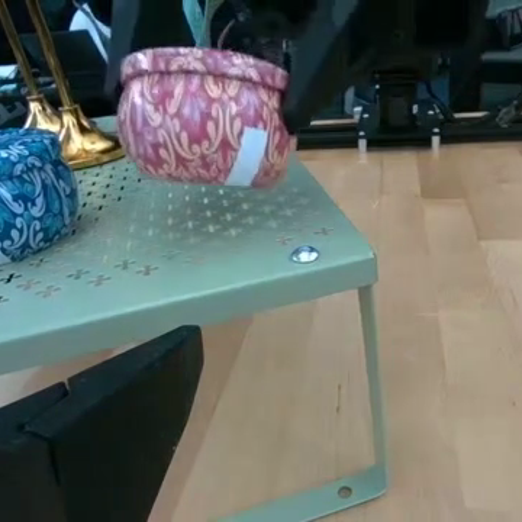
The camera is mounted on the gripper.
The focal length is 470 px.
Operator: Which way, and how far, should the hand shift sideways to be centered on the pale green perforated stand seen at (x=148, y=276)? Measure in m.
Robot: 0.071 m left, more or less.
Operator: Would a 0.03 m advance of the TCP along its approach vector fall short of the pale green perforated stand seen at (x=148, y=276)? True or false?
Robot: true
